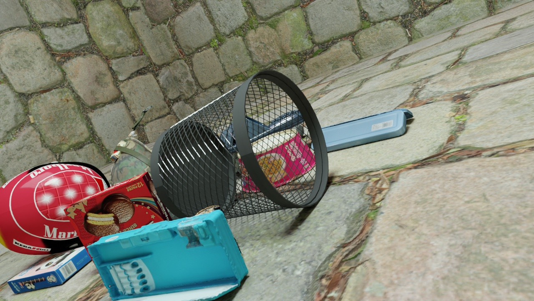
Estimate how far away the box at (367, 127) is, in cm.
82.7
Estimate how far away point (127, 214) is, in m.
0.673
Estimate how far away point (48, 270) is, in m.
0.765
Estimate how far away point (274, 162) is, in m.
0.782
